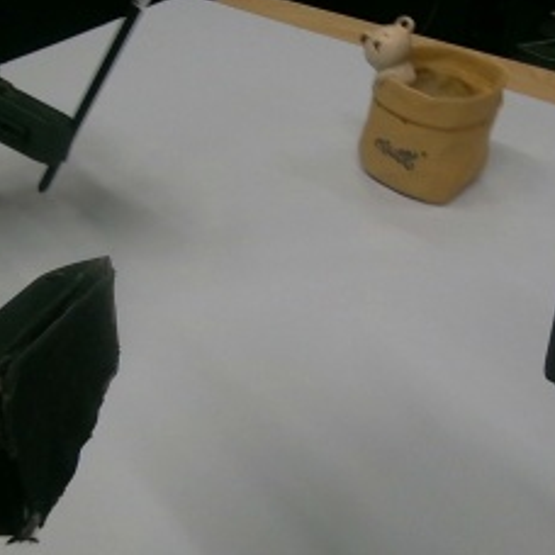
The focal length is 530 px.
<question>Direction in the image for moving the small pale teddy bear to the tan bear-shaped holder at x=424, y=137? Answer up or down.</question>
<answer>down</answer>
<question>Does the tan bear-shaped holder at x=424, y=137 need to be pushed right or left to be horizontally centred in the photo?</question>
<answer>left</answer>
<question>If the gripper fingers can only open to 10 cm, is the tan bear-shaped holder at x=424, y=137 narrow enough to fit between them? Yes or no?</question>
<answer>Yes</answer>
